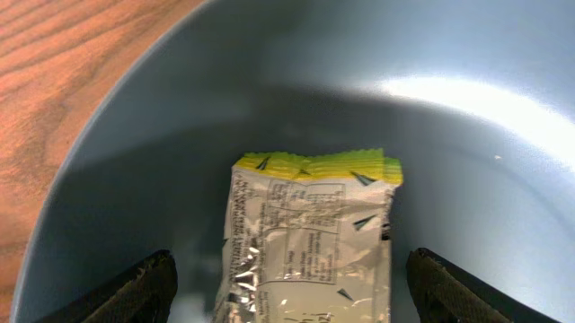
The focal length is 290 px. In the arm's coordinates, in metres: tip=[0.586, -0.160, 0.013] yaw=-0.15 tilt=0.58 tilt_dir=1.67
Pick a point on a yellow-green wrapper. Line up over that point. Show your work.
Yellow-green wrapper: pixel (309, 234)
Going straight down, the gripper lands at: (286, 265)
Error right in the picture ≈ 0.008 m
Error up in the picture ≈ 0.011 m
Picture right, in the arm's axes = (cos(yaw), sin(yaw)) = (cos(-0.15), sin(-0.15)) = (0.989, -0.149)
Picture up, in the arm's axes = (-sin(yaw), cos(yaw)) = (0.149, 0.989)
Move = error right × picture right + error up × picture up = 0.008 × (0.989, -0.149) + 0.011 × (0.149, 0.989) = (0.010, 0.010) m
New position = tip + move = (0.586, -0.160) + (0.010, 0.010) = (0.596, -0.150) m
Distance to move = √(0.010² + 0.010²) = 0.014 m
Already lined up (within 0.02 m)? 0.014 < 0.02, so yes
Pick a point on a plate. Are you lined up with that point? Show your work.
Plate: pixel (467, 161)
Going straight down, the gripper lands at: (286, 265)
Error right in the picture ≈ 0.060 m
Error up in the picture ≈ 0.034 m
Picture right, in the arm's axes = (cos(yaw), sin(yaw)) = (cos(-0.15), sin(-0.15)) = (0.989, -0.149)
Picture up, in the arm's axes = (-sin(yaw), cos(yaw)) = (0.149, 0.989)
Move = error right × picture right + error up × picture up = 0.060 × (0.989, -0.149) + 0.034 × (0.149, 0.989) = (0.064, 0.025) m
New position = tip + move = (0.586, -0.160) + (0.064, 0.025) = (0.650, -0.135) m
Distance to move = √(0.064² + 0.025²) = 0.069 m
Lined up (within 0.02 m)? 0.069 ≥ 0.02, so no
